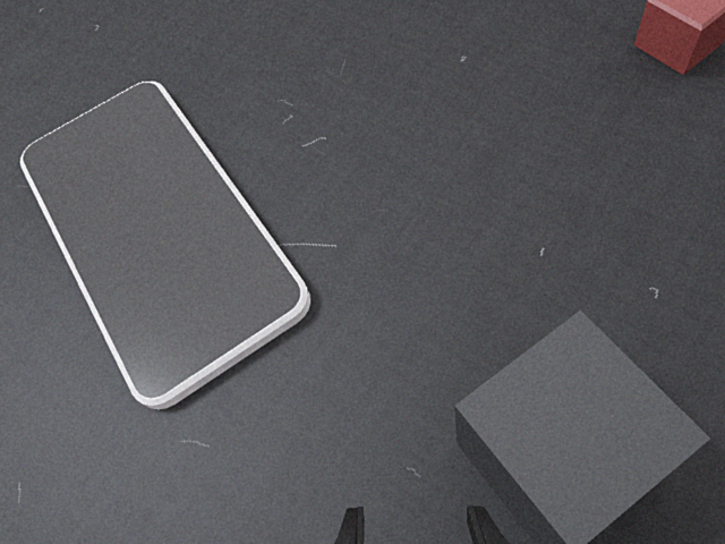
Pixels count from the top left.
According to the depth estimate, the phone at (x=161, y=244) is 24.5 centimetres from the camera.
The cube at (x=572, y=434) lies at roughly 15.6 centimetres from the camera.
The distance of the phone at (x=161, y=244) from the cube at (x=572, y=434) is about 16.5 centimetres.
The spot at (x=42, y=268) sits 25.8 centimetres from the camera.
